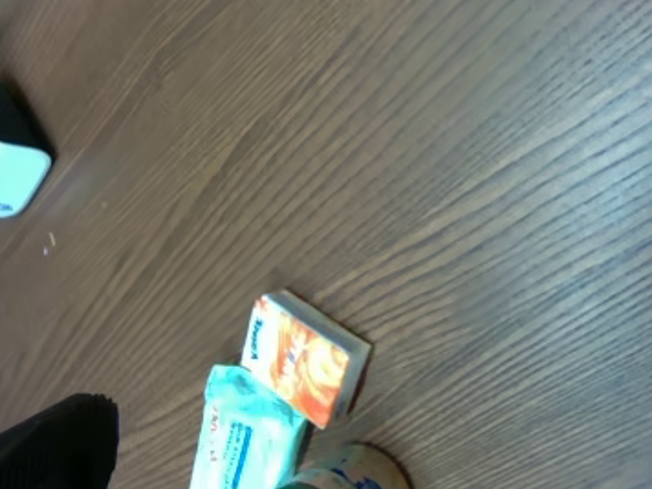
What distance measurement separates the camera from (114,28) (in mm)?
487

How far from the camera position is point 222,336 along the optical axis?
442mm

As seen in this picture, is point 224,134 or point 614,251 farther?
point 224,134

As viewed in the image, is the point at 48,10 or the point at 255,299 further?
the point at 48,10

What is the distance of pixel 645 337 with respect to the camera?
0.271 meters

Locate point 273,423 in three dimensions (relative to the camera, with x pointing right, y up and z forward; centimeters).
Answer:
(-3.1, -11.4, 39.4)

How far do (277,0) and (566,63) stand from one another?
0.651ft

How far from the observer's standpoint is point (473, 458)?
0.332m

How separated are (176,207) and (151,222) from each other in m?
0.031

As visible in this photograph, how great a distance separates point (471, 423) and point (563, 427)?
0.052 meters

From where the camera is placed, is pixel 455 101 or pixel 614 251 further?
pixel 455 101

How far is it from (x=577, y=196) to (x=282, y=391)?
0.691ft

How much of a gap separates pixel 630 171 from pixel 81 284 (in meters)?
0.449

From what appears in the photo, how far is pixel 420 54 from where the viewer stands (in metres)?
0.330

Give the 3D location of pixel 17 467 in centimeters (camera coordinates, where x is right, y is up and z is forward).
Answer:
(-3.7, -2.7, 7.9)

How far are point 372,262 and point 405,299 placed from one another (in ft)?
0.100

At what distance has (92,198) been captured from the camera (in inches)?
20.44

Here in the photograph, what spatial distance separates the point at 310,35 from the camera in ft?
1.228

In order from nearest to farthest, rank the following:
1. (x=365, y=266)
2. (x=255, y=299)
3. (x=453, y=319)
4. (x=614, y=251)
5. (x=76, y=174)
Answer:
(x=614, y=251), (x=453, y=319), (x=365, y=266), (x=255, y=299), (x=76, y=174)

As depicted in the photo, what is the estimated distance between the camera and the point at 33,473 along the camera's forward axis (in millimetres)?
82

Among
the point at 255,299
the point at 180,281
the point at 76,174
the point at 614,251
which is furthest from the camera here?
the point at 76,174

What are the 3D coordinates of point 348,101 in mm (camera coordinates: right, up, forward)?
(15, 88, 361)

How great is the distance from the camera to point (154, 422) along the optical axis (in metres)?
0.494
